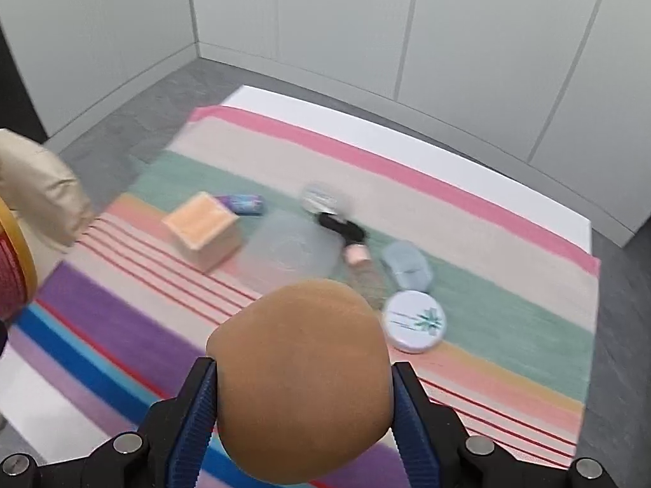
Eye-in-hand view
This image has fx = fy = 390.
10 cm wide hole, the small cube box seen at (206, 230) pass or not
Yep.
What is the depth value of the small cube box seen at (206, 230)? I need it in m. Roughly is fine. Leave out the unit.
0.34
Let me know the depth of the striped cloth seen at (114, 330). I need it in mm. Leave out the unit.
333
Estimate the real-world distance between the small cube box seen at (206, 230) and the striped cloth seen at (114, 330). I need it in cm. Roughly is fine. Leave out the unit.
13
